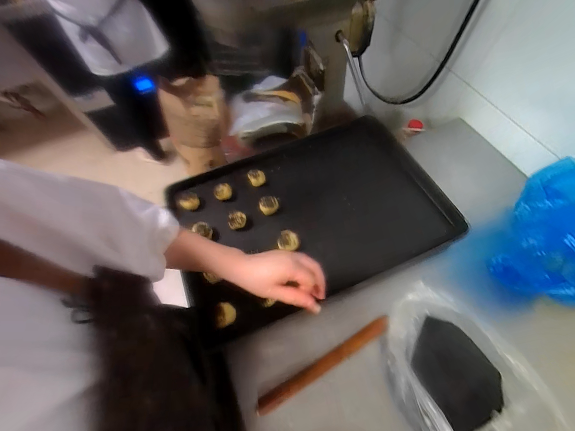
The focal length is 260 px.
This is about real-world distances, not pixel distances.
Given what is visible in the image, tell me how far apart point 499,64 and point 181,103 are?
1.112 m

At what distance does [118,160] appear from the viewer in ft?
5.236

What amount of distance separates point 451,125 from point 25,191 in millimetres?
920

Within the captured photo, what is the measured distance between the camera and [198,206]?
0.597 meters

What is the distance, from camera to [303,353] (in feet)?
1.674

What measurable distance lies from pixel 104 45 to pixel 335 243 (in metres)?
1.133

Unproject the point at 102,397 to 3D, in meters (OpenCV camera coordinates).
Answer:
(-0.147, 0.144, 0.203)

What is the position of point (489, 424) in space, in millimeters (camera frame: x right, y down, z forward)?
(313, 323, 396)

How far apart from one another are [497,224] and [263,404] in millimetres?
626

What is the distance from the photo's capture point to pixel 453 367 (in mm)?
457

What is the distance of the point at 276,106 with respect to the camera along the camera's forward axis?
3.380 ft

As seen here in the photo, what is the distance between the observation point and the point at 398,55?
1.037 m

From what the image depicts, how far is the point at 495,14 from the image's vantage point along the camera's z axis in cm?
62.7

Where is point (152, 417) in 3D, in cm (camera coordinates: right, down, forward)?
(-12.4, 18.7, 23.6)

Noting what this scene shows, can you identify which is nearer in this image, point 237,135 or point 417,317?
point 417,317

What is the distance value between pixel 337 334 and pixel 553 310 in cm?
50.3

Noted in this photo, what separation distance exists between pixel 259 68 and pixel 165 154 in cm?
88.6

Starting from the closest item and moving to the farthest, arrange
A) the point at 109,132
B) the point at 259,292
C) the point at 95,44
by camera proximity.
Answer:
the point at 259,292, the point at 95,44, the point at 109,132

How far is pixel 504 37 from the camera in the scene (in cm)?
63.7

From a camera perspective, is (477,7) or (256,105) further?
(256,105)

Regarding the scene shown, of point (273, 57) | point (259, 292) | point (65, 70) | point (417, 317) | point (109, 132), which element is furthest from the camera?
point (109, 132)

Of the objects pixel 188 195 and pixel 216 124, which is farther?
pixel 216 124

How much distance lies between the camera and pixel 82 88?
3.857ft
